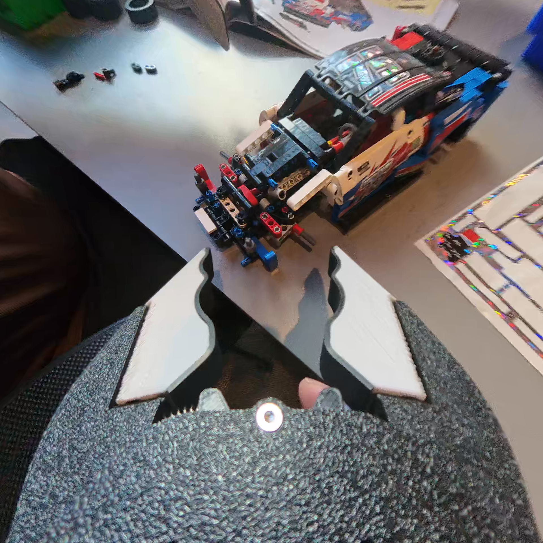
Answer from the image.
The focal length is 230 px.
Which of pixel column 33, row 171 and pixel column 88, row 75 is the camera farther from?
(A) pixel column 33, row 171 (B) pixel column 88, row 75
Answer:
A
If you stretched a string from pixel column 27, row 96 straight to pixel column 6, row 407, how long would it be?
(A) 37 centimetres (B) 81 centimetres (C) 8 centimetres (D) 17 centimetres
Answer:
A
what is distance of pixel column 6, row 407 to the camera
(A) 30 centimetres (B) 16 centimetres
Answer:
B
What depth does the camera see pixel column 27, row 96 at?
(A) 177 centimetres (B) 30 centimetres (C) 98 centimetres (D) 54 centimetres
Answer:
B
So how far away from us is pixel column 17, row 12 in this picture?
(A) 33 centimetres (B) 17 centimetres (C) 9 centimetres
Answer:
A
